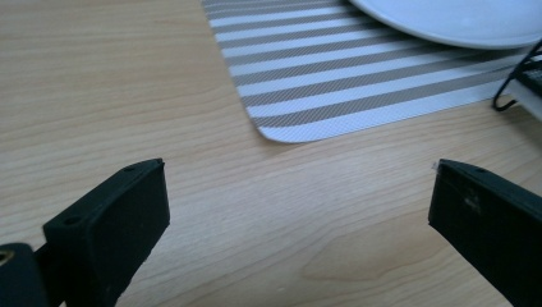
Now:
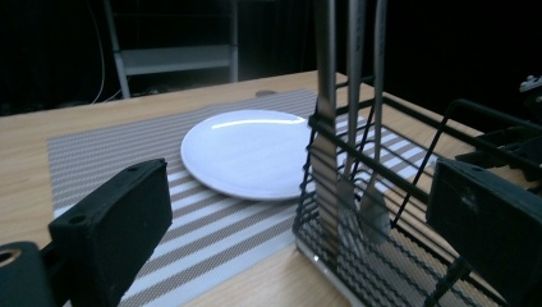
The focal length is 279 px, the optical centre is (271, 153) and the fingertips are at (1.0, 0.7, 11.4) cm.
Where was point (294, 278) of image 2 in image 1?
[492, 133]
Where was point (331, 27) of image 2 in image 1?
out of view
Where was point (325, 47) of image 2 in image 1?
out of view
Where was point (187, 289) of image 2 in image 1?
[367, 116]
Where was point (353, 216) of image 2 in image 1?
out of view
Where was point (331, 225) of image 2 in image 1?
out of view
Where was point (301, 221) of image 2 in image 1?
[530, 66]
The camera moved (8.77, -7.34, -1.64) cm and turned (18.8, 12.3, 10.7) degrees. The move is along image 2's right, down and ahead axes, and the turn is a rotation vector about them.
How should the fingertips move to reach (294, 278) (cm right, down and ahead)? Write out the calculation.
In image 1: (492, 133)
Lens distortion: small
Corrected for the turn = (492, 133) rotated by (-18.8, -12.3, -10.7) degrees = (411, 191)
Shift in x = 411 - 294 = 117 px
Pixels from centre = 411 - 271 = 140 px
Depth = (focal length × move right - pixels from centre × move ahead) / shift = (279 × 8.77 - 140 × (-1.64)) / 117 = (2446.83 - (-229.6)) / 117 = 2676.43 / 117 = 22.9 cm
Right of the camera = (x - centre x) × depth / focal length = (294 - 271) × 22.9 / 279 = 1.9 cm
Down from the camera = (y - centre y) × depth / focal length = (278 - 153) × 22.9 / 279 = 10.3 cm
From the fingertips = (right, down, depth) - fingertips = (1.9, 10.3, 22.9) - (1.0, 0.7, 11.4) = (0.9, 9.6, 11.5) cm
Between the fingers? no
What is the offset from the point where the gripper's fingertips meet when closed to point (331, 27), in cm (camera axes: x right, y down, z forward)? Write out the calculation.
In image 1: out of view, so can't triangulate
Depth by eye ≈ 15.8 cm
Right of the camera = (x - centre x) × depth / focal length = (331 - 271) × 15.8 / 279 = 3.4 cm
Down from the camera = (y - centre y) × depth / focal length = (27 - 153) × 15.8 / 279 = -7.1 cm
From the fingertips = (right, down, depth) - fingertips = (3.4, -7.1, 15.8) - (1.0, 0.7, 11.4) = (2.4, -7.8, 4.4) cm
Between the fingers? no
